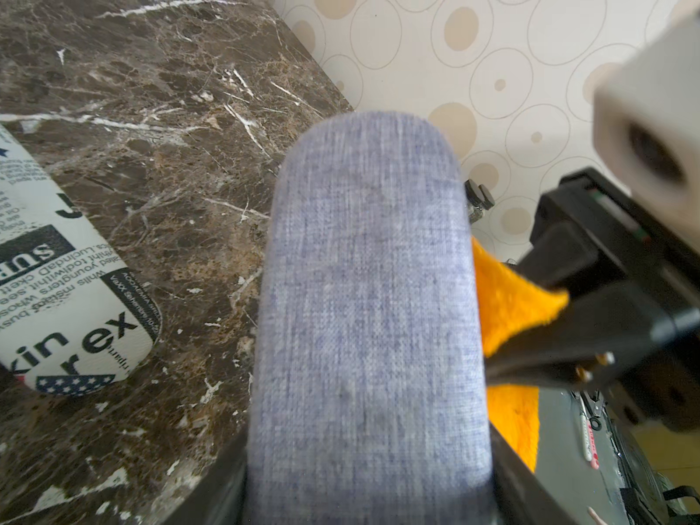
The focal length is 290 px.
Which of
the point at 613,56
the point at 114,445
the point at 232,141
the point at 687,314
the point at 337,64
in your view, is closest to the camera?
the point at 687,314

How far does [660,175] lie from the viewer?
6.9 centimetres

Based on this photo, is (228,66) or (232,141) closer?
(232,141)

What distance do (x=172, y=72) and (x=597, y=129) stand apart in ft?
1.205

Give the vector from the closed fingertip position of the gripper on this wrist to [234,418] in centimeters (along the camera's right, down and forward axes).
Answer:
(-8.1, 4.6, 10.3)

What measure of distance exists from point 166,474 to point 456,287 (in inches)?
7.35

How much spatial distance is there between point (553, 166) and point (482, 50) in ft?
0.777

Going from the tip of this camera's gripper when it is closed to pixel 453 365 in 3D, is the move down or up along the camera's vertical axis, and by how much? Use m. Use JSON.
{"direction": "up", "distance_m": 0.027}

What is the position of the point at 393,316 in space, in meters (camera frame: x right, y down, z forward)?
(0.011, 0.013, 0.072)

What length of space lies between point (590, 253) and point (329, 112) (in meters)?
0.464

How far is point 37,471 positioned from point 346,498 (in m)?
0.164

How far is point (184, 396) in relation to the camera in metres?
0.187

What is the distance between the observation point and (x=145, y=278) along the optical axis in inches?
8.05

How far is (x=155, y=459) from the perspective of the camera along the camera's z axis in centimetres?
16.6

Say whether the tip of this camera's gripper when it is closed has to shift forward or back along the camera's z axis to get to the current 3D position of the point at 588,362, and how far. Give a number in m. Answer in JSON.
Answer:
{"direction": "forward", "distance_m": 0.020}

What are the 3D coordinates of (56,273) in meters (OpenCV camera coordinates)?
(-0.138, 0.005, 0.147)

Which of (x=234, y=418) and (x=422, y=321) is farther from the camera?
(x=234, y=418)

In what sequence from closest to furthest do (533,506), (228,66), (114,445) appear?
(533,506) < (114,445) < (228,66)

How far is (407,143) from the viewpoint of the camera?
3.38 inches

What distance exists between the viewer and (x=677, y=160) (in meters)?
0.060

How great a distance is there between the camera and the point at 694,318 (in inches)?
3.54

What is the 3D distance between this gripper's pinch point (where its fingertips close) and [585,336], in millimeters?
83

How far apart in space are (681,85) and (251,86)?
1.369 ft

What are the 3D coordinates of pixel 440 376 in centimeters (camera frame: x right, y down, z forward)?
(2.1, 2.5, 6.8)

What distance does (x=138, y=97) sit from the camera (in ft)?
0.875

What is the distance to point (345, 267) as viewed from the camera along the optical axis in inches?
3.03

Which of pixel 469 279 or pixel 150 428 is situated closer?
pixel 469 279
